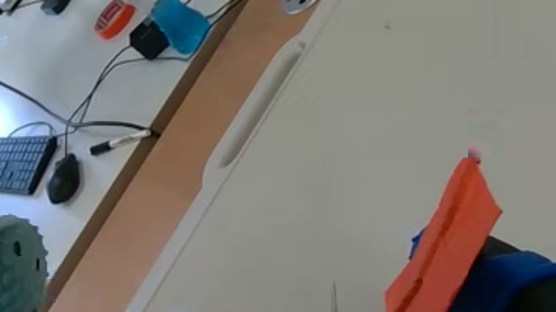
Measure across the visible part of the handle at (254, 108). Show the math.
Physical span ≈ 12.8 cm
Opposite edges: (205, 186), (299, 38)
Apparent span = sqrt((299 - 205)^2 + (186 - 38)^2) = 175 px
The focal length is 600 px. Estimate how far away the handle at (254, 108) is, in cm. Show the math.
Distance from the camera = focal length * physical span / apparent span = 600 * 12.8 / 175 = 43.9 cm
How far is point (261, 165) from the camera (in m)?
0.38
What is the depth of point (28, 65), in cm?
133.5
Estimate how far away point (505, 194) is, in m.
0.28
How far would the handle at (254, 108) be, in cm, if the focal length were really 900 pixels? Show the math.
Distance from the camera = focal length * physical span / apparent span = 900 * 12.8 / 175 = 65.8 cm
